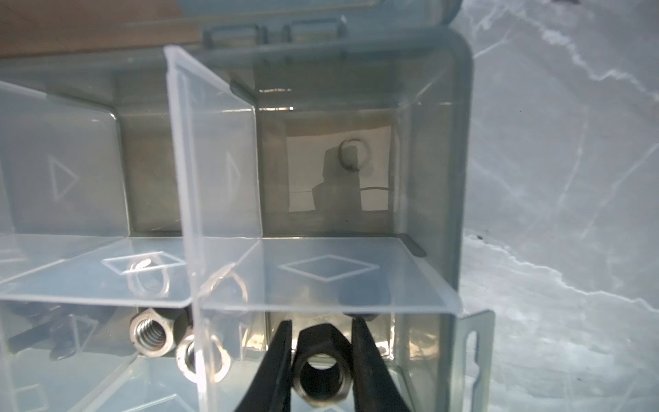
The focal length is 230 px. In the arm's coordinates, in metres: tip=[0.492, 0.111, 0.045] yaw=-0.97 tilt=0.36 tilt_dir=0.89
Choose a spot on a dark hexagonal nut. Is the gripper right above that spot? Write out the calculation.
Dark hexagonal nut: at (323, 344)
Going straight down, the gripper lands at: (319, 331)
Offset right in the image ≈ 0.003 m
Offset up in the image ≈ 0.006 m, ignoring height (the point only appears below the landing spot because of the viewpoint)
Image right, in the arm's axes = (cos(yaw), sin(yaw)) = (cos(-0.97), sin(-0.97)) = (0.565, -0.825)
Image up, in the arm's axes = (-sin(yaw), cos(yaw)) = (0.825, 0.565)
Move = offset right × image right + offset up × image up = 0.003 × (0.565, -0.825) + 0.006 × (0.825, 0.565) = (0.007, 0.001) m
Goal = tip + move = (0.492, 0.111) + (0.007, 0.001) = (0.499, 0.112) m
Distance to move = √(0.007² + 0.001²) = 0.007 m
Lined up (within 0.02 m)? 0.007 < 0.02, so yes
